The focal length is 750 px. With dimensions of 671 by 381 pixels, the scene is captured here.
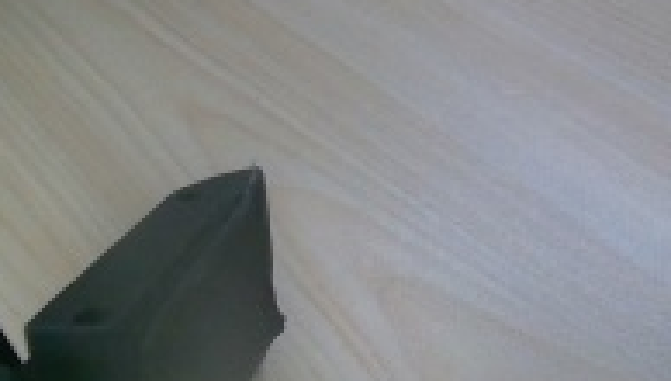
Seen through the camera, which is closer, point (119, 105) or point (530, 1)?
point (530, 1)

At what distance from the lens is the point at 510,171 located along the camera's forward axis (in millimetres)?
167

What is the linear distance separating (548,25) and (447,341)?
83mm

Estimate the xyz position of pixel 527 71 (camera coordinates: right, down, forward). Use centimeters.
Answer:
(4.7, -2.9, 17.8)

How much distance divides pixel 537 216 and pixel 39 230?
136mm

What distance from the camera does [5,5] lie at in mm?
286

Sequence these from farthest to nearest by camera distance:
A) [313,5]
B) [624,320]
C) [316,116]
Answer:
[313,5], [316,116], [624,320]

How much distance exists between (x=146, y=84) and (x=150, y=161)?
0.094 ft

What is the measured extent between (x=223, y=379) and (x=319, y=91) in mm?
121

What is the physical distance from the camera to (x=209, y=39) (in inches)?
9.16

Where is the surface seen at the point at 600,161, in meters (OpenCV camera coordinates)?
(0.058, -0.006, 0.159)

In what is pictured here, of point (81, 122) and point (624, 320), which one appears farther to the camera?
point (81, 122)

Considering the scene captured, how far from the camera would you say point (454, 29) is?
0.638 ft

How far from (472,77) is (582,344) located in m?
0.073

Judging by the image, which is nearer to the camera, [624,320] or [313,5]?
[624,320]

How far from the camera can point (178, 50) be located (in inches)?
9.30

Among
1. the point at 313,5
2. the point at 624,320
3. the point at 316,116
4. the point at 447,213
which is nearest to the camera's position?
the point at 624,320

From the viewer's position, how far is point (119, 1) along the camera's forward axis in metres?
0.261

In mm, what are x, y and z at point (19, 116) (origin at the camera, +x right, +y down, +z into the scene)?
(-94, -23, 251)

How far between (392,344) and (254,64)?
9.7 centimetres

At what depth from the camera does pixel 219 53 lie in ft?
0.748

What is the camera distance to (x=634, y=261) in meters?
0.145

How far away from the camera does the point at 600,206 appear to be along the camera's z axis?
0.154 m
